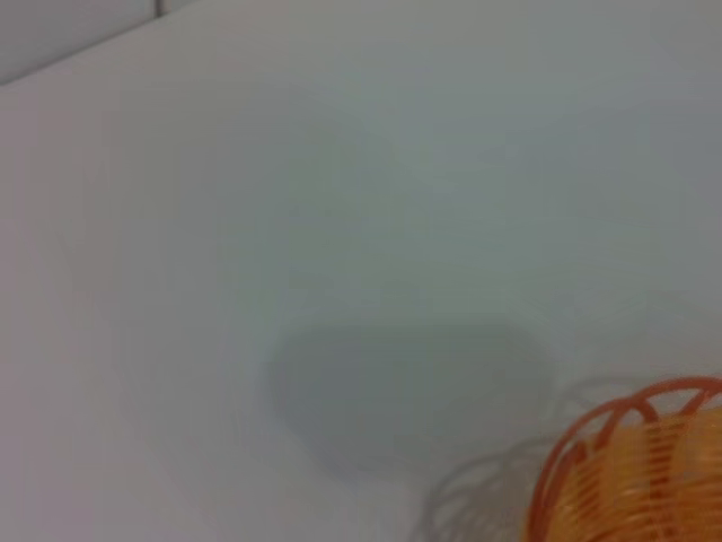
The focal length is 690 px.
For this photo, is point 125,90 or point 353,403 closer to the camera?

point 353,403

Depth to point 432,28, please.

about 37.4 cm

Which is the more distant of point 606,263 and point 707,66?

point 707,66

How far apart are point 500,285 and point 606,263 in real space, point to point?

about 4.9 cm

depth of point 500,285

about 28.6 cm

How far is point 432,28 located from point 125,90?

about 16.4 cm

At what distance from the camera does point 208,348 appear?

about 26.0 cm

